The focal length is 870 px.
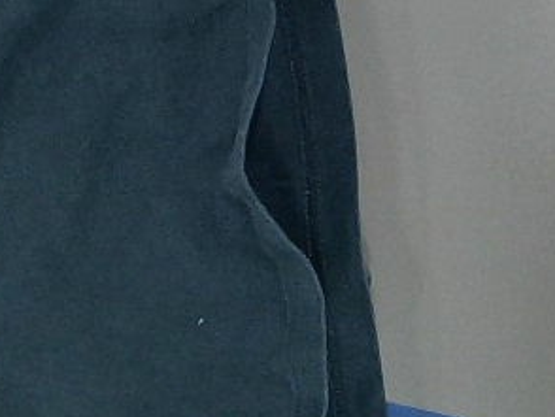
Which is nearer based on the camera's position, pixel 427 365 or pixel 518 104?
pixel 518 104

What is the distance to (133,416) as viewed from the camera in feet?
1.213

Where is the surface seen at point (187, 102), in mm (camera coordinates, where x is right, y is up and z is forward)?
(-35, 42, 340)

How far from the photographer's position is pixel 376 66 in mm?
329

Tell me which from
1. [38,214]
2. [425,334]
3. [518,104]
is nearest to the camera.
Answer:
[518,104]

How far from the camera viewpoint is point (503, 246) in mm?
328

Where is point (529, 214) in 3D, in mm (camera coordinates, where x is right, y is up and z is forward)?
(92, -2, 324)

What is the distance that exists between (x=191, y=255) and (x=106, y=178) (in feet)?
0.158

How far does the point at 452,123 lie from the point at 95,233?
0.497ft

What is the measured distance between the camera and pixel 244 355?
0.350 m

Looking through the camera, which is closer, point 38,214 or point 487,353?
point 487,353

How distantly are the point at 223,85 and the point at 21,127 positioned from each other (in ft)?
0.305

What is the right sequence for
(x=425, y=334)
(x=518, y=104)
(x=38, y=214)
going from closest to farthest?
(x=518, y=104) < (x=425, y=334) < (x=38, y=214)

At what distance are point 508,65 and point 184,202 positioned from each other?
13.4cm

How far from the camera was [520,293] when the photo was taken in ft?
1.082

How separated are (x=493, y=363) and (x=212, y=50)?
0.160 metres

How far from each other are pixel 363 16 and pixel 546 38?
0.066 m

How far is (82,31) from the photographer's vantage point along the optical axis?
1.151ft

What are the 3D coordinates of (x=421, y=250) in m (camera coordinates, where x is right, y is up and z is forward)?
(0.055, -0.016, 0.336)

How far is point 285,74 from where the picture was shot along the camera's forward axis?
1.086 feet

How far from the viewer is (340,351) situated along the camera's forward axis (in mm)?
343

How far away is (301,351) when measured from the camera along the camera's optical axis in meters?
0.344
